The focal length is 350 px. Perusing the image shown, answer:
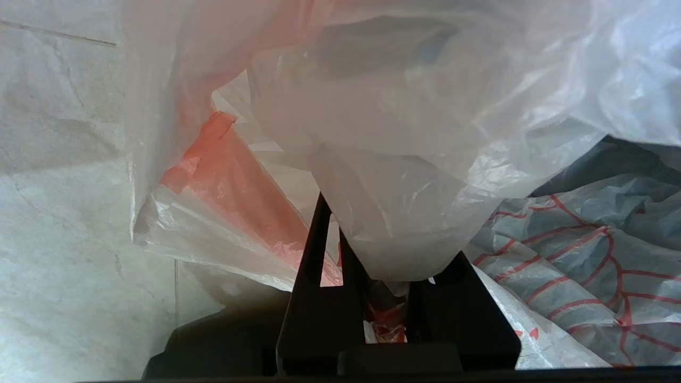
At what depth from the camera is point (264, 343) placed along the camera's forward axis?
47.0 cm

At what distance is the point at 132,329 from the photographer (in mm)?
518

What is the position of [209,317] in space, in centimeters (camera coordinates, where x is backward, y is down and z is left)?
(-53.2, 19.0, 19.7)

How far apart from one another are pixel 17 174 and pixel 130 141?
121 millimetres

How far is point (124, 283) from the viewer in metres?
0.460

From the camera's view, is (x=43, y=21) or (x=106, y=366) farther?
(x=106, y=366)

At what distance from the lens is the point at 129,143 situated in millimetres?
342

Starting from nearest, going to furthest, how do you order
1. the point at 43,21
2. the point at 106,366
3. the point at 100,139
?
the point at 43,21, the point at 100,139, the point at 106,366

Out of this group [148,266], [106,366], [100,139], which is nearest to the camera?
[100,139]

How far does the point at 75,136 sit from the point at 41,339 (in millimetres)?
354

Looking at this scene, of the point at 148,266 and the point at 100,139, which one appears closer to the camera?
the point at 100,139

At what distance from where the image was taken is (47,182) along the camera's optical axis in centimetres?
35.7

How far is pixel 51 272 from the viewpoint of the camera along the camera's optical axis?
426 millimetres

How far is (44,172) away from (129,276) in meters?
0.169

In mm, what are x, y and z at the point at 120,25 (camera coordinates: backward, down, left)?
(-282, -140, 177)

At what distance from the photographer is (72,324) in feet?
1.600

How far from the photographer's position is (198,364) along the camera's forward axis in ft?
1.536

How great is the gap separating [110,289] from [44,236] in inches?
4.23

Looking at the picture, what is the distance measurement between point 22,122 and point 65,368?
0.433 meters

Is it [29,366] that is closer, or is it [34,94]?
[34,94]

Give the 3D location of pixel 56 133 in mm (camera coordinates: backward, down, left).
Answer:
(-328, -59, 267)

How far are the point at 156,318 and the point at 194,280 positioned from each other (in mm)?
104

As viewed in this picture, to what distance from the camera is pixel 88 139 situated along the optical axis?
1.100 ft
